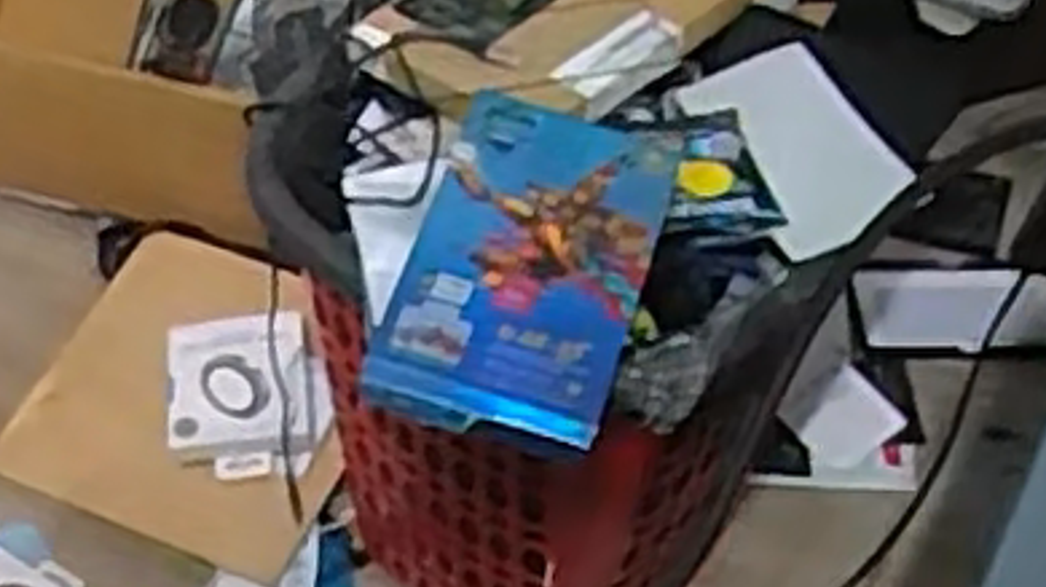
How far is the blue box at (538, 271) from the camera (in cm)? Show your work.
Edges: (572, 114), (467, 431)
Actual size ≈ 17.0 cm
Size in the image = √((572 - 467)² + (431 - 114)²) = 334 px
Focal length ≈ 1640 px
Distance = focal length × actual size / size in the image = 1640 × 17.0 / 334 = 83.5 cm
